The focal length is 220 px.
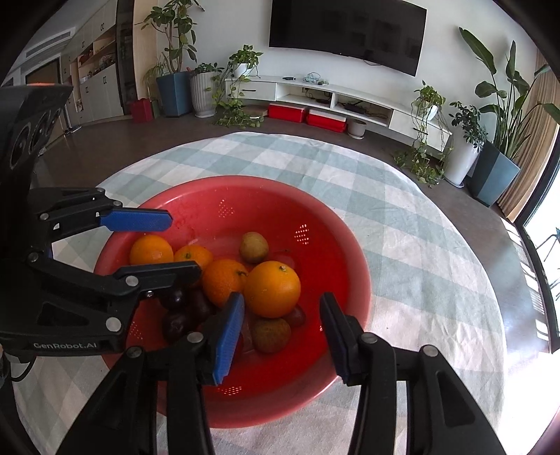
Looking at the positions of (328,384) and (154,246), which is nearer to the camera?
(328,384)

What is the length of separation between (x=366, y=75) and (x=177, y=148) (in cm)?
192.7

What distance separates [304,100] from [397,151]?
960 mm

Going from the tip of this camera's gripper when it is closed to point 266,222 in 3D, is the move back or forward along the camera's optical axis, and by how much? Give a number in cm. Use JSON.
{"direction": "forward", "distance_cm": 7.2}

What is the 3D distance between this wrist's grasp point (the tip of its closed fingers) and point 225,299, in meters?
0.04

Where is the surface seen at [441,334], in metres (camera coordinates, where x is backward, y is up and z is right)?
(-0.156, -0.091, 0.161)

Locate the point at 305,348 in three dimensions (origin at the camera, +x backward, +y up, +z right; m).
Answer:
(-0.125, -0.068, 0.016)

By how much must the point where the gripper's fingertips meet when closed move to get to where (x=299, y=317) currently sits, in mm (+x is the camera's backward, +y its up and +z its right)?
(-22, -18, 13)

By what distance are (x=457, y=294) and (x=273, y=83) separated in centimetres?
192.1

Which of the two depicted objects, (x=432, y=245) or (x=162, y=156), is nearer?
(x=432, y=245)

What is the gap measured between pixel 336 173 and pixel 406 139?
1.97 meters

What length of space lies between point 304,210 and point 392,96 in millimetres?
2045

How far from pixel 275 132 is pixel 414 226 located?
5.317ft

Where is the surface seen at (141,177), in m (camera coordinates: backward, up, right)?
(-0.279, 0.105, -0.222)

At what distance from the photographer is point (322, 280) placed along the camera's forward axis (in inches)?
6.36

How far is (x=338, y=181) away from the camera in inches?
12.10

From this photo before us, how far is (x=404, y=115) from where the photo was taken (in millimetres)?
1234

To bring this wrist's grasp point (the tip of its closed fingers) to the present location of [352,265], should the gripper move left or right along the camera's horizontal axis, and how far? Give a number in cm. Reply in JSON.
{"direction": "right", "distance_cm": 4.7}

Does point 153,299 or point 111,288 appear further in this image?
point 153,299

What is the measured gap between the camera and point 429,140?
1265 millimetres

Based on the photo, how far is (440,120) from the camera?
3.938 ft

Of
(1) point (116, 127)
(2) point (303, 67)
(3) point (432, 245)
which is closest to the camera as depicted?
(3) point (432, 245)

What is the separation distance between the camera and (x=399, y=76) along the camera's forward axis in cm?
123.7

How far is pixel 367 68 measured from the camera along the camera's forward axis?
1.32 meters

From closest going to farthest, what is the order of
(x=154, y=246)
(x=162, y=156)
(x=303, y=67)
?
(x=154, y=246)
(x=162, y=156)
(x=303, y=67)

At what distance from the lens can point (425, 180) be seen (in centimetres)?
132.0

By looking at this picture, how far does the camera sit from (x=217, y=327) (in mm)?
85
